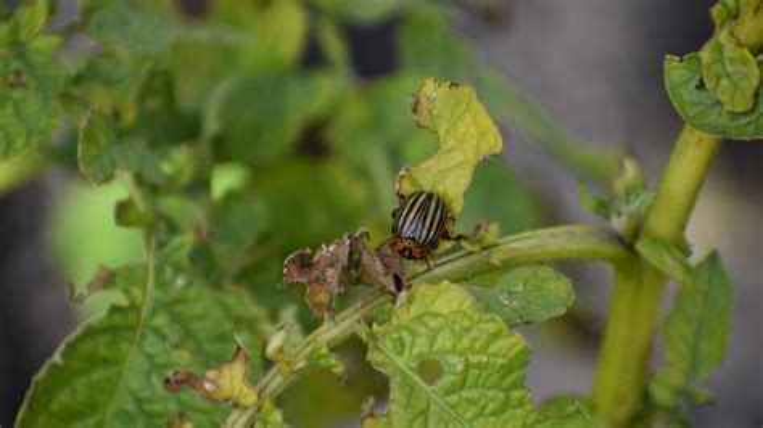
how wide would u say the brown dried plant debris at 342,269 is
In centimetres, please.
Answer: 1
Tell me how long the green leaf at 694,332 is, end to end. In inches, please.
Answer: 1
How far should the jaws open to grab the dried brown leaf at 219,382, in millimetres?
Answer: 8
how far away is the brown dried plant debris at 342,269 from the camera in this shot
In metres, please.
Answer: 0.29
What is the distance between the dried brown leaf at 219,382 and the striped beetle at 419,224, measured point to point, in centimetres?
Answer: 4
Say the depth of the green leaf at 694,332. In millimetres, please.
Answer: 334
